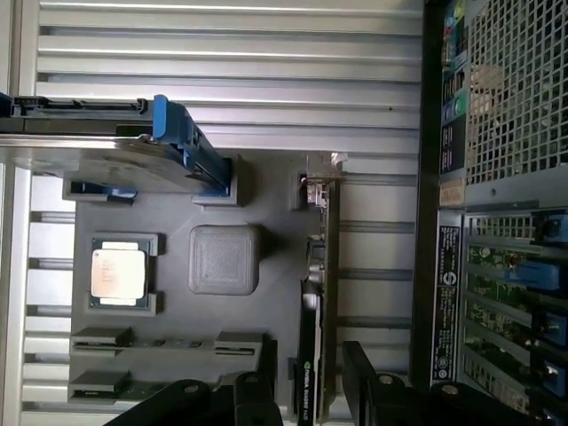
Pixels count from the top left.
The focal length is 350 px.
What distance is there between the point at (41, 272) and the gray fixture tray near (207, 213), in cm? Answer in a sentence. Answer "can't see it" if you can't see it.

The direct distance between the point at (41, 272) and the gray fixture tray near (207, 213) works out to 15.2 centimetres.

how much further back is the point at (144, 48) compared to the point at (546, 89)
[cm] Answer in a sentence.

Depth-wise, the point at (144, 48) exceeds the point at (546, 89) by 13.8 centimetres.

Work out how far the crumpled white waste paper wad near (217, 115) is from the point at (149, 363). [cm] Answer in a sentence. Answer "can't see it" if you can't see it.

can't see it

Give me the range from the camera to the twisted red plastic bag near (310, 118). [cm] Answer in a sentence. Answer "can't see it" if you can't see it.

can't see it

